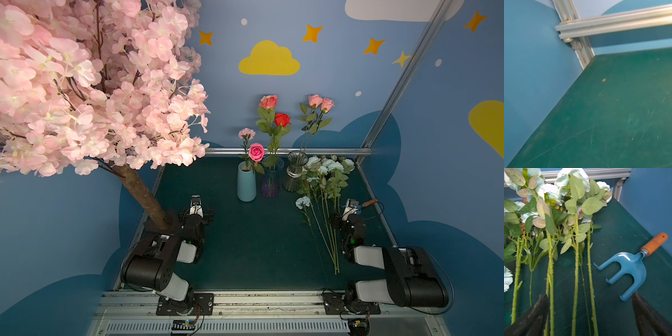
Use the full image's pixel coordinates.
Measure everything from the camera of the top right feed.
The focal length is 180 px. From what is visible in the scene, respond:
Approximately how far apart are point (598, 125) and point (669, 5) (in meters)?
0.268

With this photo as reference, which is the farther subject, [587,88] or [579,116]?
[587,88]

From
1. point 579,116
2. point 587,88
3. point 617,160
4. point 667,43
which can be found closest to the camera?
point 617,160

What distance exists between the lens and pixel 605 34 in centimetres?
48.9

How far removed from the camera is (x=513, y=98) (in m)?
0.401

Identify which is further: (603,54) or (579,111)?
(603,54)

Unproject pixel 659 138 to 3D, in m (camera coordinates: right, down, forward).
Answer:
(0.090, 0.067, 0.220)

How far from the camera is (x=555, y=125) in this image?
33.4 centimetres

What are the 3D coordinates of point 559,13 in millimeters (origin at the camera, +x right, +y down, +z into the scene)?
(-59, -157, 502)

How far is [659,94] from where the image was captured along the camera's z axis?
0.935 feet

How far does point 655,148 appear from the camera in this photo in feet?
0.698

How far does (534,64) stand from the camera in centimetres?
44.6

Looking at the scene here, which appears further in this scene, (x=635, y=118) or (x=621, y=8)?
(x=621, y=8)

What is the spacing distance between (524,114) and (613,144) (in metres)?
0.216

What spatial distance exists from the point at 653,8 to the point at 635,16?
4.1 cm

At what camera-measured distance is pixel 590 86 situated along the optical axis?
0.389 meters

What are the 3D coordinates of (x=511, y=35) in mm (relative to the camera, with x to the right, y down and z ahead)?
(-131, -83, 420)

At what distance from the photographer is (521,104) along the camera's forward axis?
1.340 feet

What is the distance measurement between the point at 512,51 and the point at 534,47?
0.153ft

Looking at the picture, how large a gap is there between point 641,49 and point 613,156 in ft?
0.979

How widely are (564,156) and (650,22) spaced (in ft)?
0.934

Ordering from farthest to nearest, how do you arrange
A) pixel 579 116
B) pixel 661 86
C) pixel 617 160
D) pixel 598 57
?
pixel 598 57
pixel 579 116
pixel 661 86
pixel 617 160

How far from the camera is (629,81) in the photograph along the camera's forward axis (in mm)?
347
